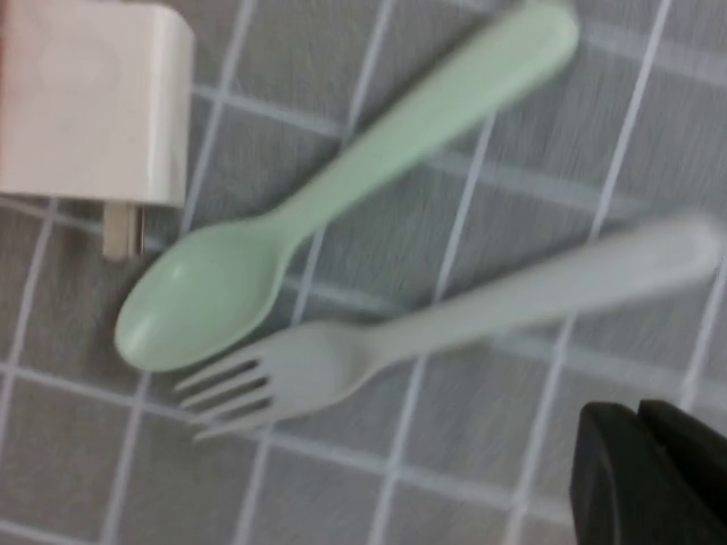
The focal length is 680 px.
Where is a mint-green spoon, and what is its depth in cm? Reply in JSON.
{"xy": [210, 290], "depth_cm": 21.2}
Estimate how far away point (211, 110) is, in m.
0.211
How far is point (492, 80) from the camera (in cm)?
20.7
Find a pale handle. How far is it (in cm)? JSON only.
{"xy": [648, 261], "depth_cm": 20.6}
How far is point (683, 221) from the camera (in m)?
0.206
